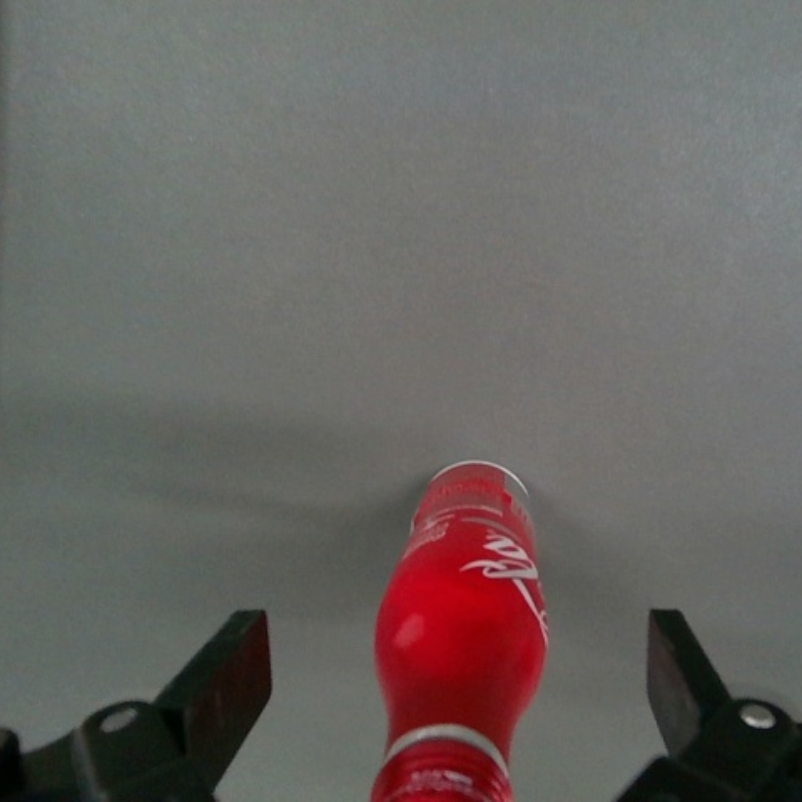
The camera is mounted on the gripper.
Needed: the hand-frame displacement taking the fingertips to the bottle. A rough figure will do. Say it as you would aloud.
one millimetre to the right / ten millimetres down / sixteen millimetres forward
